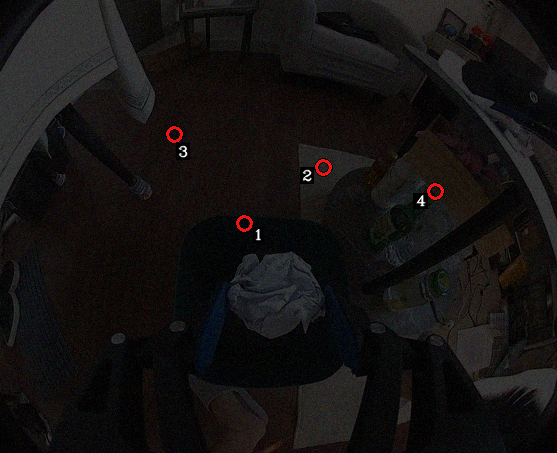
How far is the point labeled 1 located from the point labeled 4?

~31.6 centimetres.

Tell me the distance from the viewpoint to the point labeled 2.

~72.4 centimetres.

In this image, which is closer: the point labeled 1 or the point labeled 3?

The point labeled 1.

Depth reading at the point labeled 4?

~28.1 centimetres.

